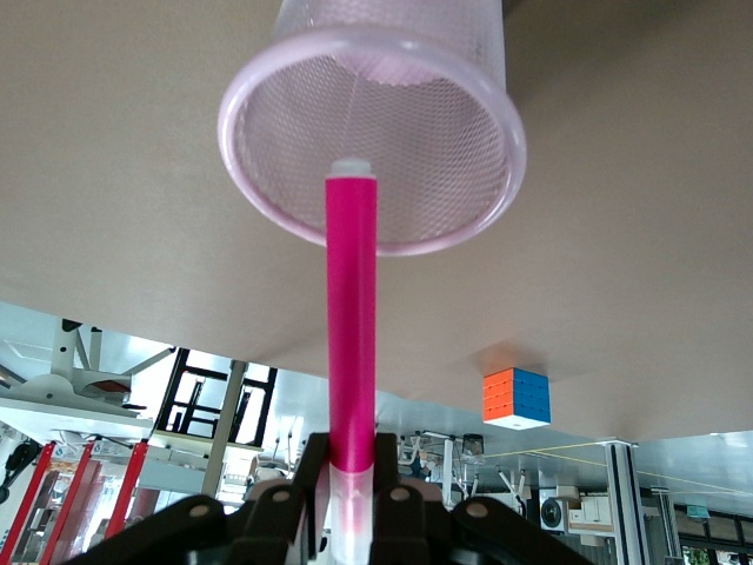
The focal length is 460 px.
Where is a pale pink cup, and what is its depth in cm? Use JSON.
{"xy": [387, 141], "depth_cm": 19.0}
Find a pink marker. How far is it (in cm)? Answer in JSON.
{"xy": [350, 330], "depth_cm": 12.5}
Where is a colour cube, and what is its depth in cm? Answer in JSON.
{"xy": [515, 398], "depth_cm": 53.3}
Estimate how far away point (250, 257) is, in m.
0.371
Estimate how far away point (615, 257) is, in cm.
32.4
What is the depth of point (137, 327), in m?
0.549
